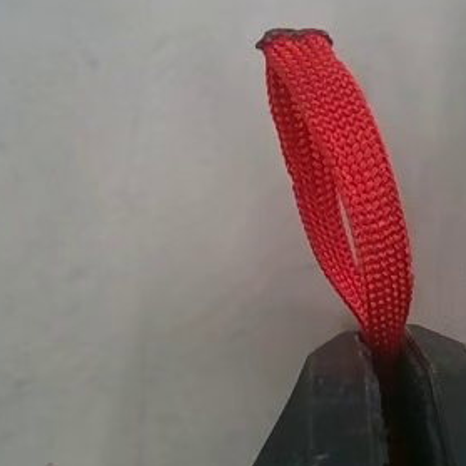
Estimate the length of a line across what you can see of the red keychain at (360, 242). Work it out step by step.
Physical size ≈ 4.5 cm
Edges: (300, 31), (394, 361)
Apparent size = √((394 - 300)² + (361 - 31)²) = 343 px
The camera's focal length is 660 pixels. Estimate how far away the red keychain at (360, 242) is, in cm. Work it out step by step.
Depth = focal length · physical size / apparent size = 660 · 4.5 / 343 = 8.7 cm
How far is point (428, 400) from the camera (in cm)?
7.3
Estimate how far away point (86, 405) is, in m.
0.103
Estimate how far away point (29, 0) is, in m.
0.131
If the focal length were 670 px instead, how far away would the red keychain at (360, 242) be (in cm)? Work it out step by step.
Depth = focal length · physical size / apparent size = 670 · 4.5 / 343 = 8.8 cm
